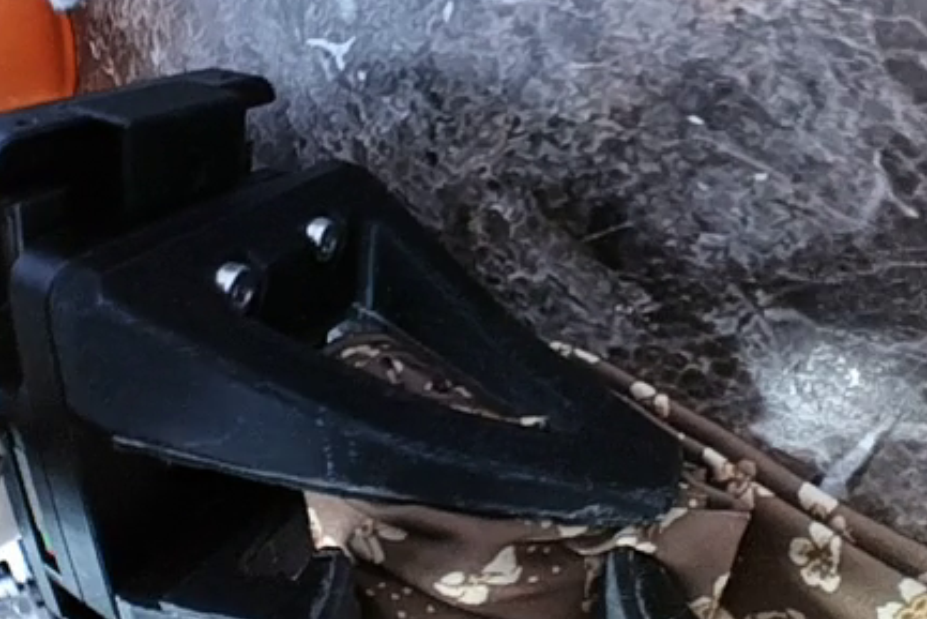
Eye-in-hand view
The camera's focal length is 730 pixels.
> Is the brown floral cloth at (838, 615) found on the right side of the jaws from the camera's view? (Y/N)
Y.
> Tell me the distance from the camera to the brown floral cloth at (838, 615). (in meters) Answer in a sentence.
Its depth is about 0.081 m.
